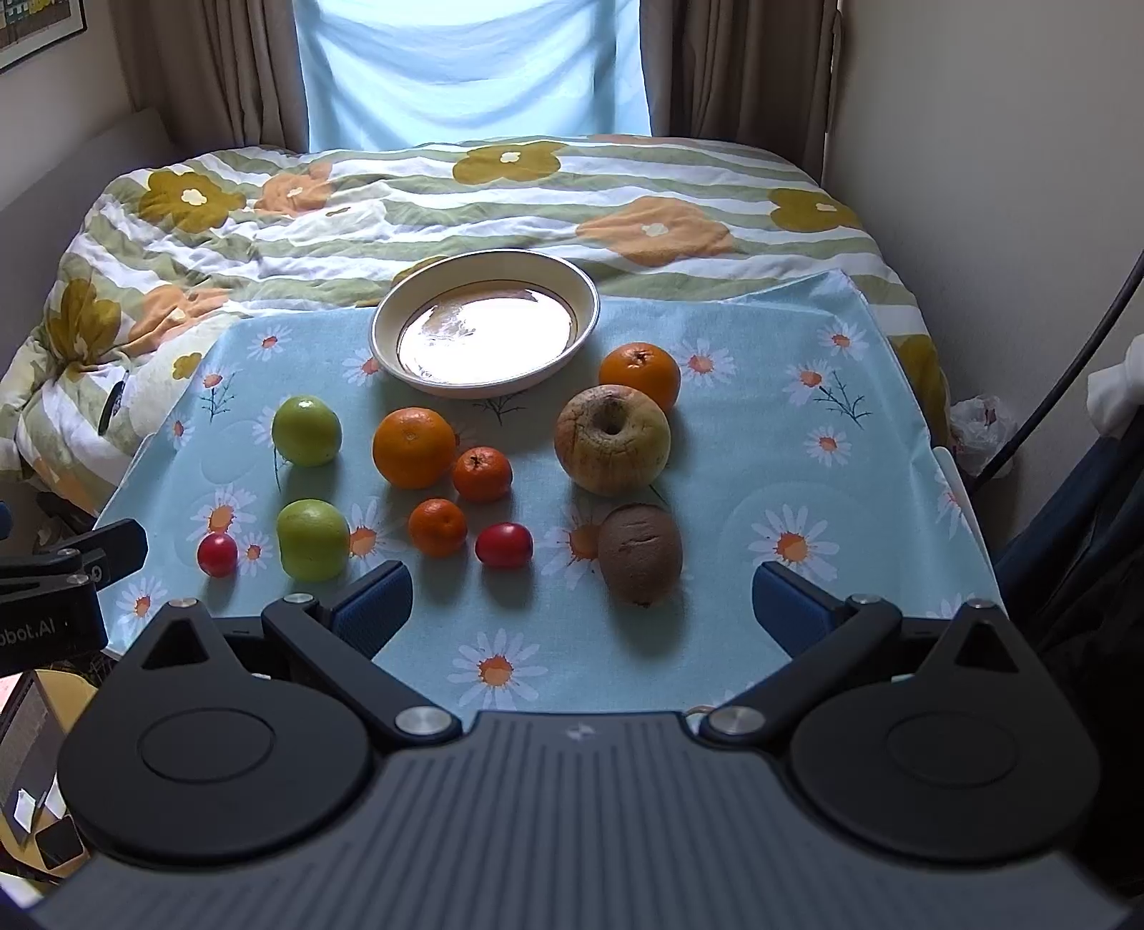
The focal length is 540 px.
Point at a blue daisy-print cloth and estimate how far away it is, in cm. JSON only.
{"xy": [787, 444], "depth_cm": 38.3}
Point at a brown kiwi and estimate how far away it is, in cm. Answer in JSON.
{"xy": [640, 564], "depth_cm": 28.9}
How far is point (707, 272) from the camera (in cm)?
84.3
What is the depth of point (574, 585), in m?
0.317
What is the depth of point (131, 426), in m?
0.666
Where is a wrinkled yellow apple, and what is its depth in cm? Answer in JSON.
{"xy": [613, 441], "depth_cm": 31.9}
